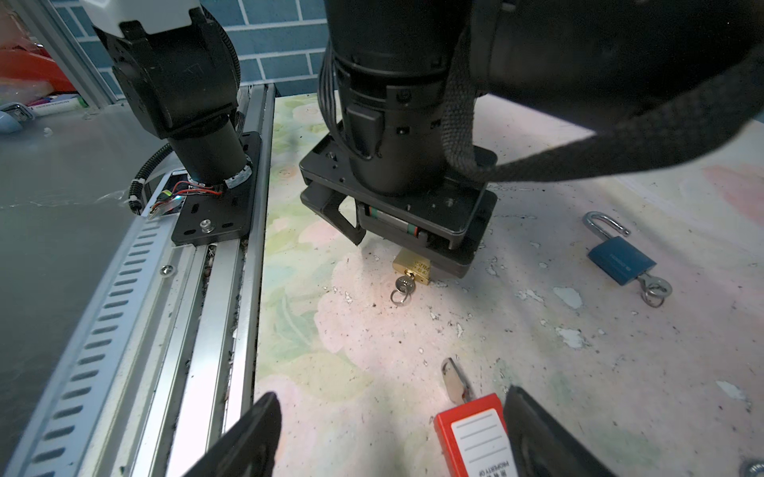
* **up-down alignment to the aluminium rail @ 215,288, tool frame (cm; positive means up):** -4.6
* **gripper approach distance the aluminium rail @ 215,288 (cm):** 13.5
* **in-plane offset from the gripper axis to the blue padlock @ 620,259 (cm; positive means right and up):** (+19.8, -2.1)
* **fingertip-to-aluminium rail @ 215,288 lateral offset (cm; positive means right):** -14.9
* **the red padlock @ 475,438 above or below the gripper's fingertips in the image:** below
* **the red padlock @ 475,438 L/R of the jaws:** right
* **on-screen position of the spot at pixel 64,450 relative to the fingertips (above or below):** below
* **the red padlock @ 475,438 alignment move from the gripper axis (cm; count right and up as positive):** (+4.8, -6.4)
